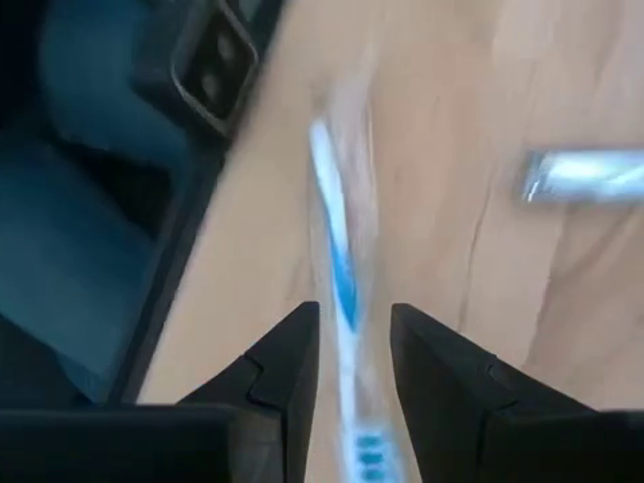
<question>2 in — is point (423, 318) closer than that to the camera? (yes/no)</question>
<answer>No.</answer>
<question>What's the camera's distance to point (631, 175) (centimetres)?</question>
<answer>It's 15.4 cm away.</answer>
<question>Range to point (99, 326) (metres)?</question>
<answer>It's 0.206 m away.</answer>
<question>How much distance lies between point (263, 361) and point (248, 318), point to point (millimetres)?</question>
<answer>The distance is about 119 mm.</answer>
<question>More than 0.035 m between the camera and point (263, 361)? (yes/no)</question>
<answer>Yes.</answer>
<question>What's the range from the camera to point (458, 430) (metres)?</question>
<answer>About 0.067 m.</answer>
